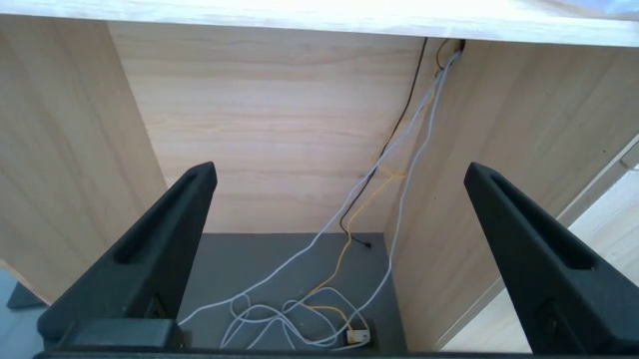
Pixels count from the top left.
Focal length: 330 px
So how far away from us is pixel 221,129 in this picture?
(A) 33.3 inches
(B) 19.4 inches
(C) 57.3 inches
(A)
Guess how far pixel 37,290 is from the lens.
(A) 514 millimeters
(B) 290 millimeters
(A)
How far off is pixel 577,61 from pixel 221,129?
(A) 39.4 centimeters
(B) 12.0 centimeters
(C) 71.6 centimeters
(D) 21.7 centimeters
(C)
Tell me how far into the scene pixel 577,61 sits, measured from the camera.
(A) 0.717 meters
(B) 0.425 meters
(B)
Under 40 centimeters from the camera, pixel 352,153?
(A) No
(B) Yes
(A)
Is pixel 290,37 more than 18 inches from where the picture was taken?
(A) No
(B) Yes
(B)
